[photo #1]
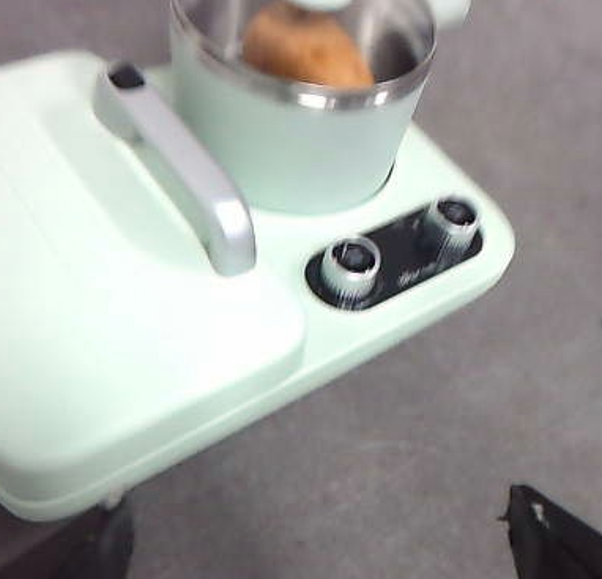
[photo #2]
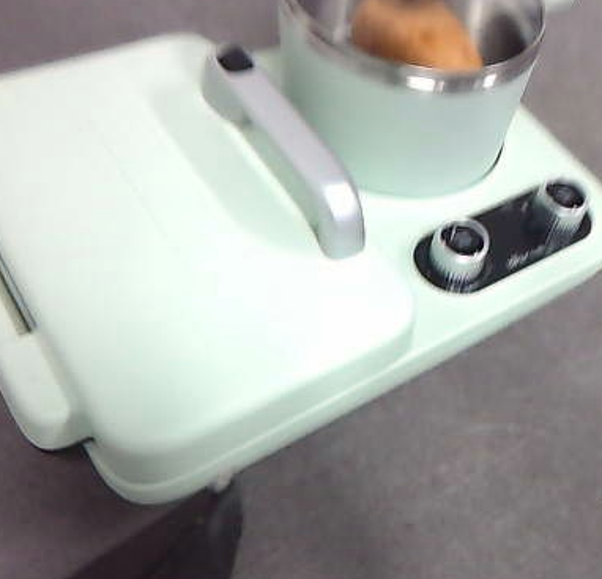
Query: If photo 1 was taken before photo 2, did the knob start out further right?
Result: no
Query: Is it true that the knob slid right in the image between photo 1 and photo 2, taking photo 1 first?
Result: yes
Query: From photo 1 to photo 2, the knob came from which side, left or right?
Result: left
